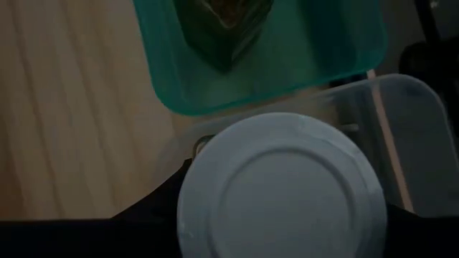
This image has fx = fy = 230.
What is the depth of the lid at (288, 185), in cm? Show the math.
Real size ≈ 4.8 cm
Edges: (183, 185), (379, 185)
Size in the image = 379 − 183 = 196 px
Distance from the camera = focal length × real size ÷ size in the image = 230 × 4.8 ÷ 196 = 5.6 cm
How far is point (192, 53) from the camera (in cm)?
18.7
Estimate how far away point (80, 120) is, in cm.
17.7
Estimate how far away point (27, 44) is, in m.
0.178
